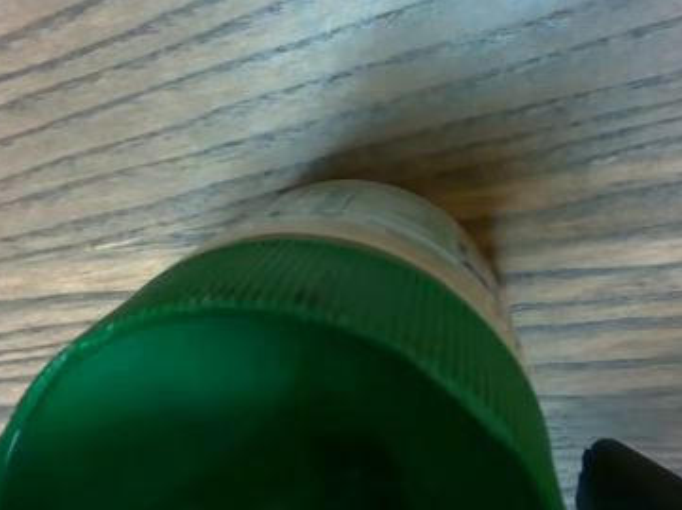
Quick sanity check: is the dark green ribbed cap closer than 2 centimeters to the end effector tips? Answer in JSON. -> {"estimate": false}
